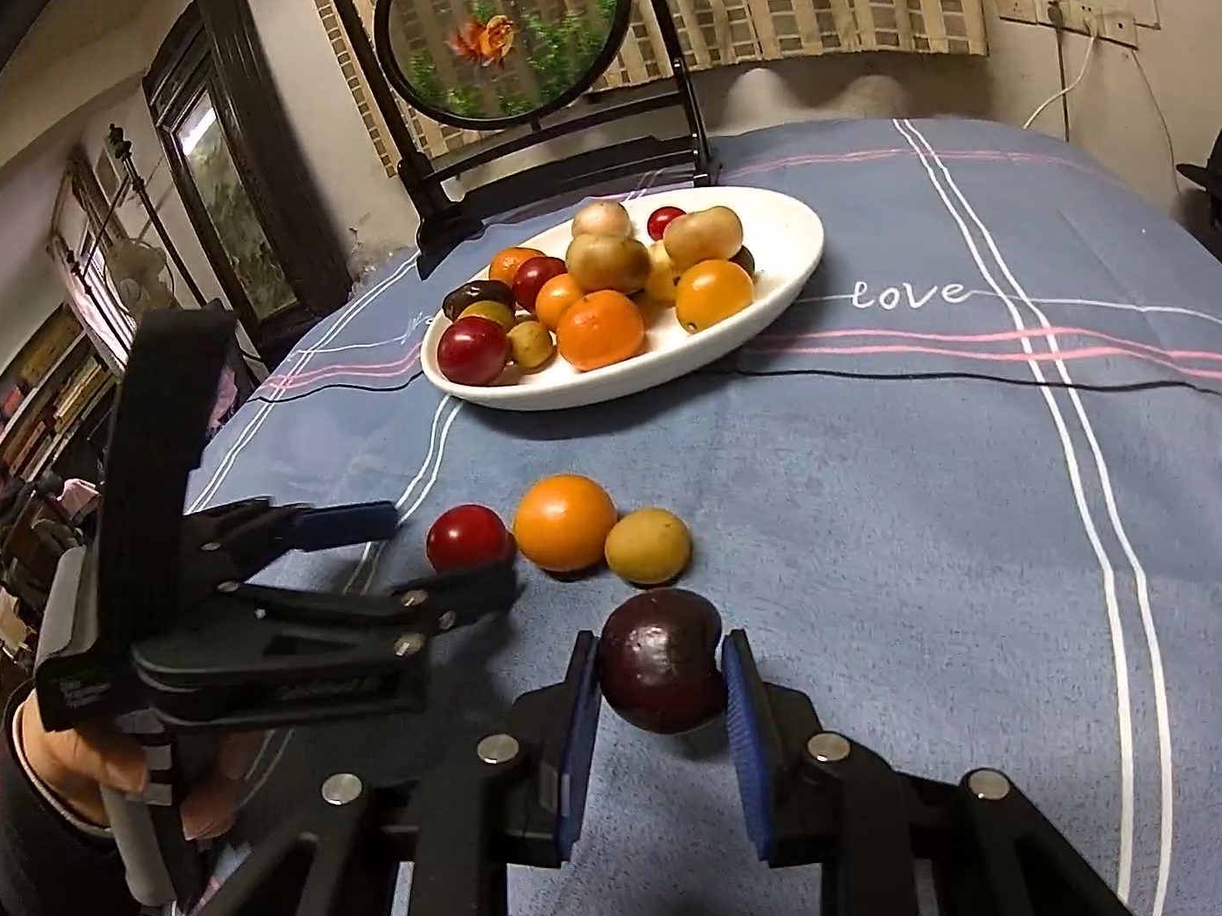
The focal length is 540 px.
Query: For a robot that picked up the orange fruit at <563, 519>, which way would it carry it to reach the white plate at <781, 228>, left or right in the frame?
[A] left
[B] right
Result: [B]
Query: is the yellow fruit at <651, 546> farther from the camera than the white plate at <781, 228> or closer? select one please
[A] closer
[B] farther
Result: [A]
Query: Does the yellow fruit at <651, 546> have a width larger than 1.3 cm?
[A] Yes
[B] No
Result: [A]
Query: Direction check: does moving the white plate at <781, 228> to the small red fruit at <471, 353> mean going left or right in the image?
[A] right
[B] left
Result: [B]
Query: Is the yellow fruit at <651, 546> at a smaller or larger distance from the camera than the small red fruit at <471, 353>? Select closer or farther.
[A] farther
[B] closer
Result: [B]
Query: In comparison to the orange fruit at <563, 519>, how is the white plate at <781, 228> placed relative to the camera: farther or closer?
[A] closer
[B] farther
Result: [B]
